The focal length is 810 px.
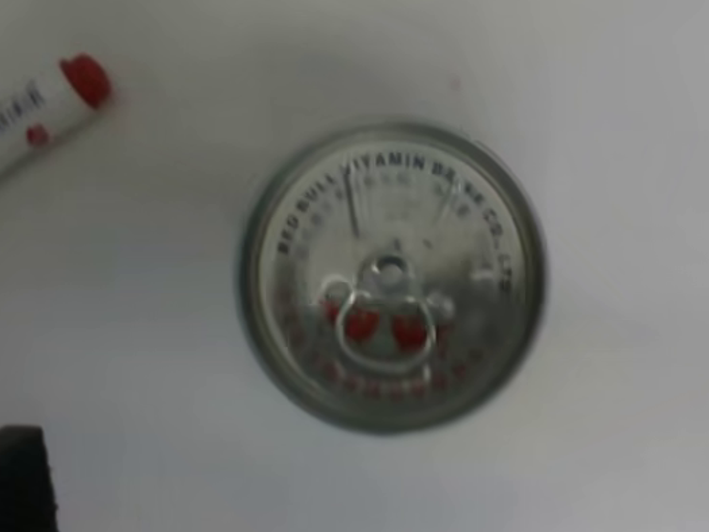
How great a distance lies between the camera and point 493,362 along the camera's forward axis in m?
0.153

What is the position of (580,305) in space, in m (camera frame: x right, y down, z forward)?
(0.067, 0.012, 0.241)

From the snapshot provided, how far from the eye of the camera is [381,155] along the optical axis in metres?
0.156

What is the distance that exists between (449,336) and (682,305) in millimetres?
116

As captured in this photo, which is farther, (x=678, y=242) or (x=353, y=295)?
(x=678, y=242)

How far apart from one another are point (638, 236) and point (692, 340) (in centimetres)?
3.4

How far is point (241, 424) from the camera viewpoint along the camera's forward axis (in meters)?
0.244

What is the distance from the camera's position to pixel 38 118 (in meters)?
0.233

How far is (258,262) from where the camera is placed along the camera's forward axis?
0.155m

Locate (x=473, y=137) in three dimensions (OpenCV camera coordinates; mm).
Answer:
(36, -39, 244)

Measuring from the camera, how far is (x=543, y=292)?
155 mm

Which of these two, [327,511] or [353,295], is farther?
[327,511]

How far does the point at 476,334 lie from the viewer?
0.154m

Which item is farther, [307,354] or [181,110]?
[181,110]

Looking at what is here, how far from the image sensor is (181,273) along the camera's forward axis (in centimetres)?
24.6

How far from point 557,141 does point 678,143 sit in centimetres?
3.6

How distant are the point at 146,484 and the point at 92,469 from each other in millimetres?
17

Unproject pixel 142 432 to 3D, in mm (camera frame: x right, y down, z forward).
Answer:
(-63, 50, 245)

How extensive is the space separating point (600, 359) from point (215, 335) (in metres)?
0.115

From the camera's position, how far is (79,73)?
23.4cm

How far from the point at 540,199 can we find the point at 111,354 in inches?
5.38
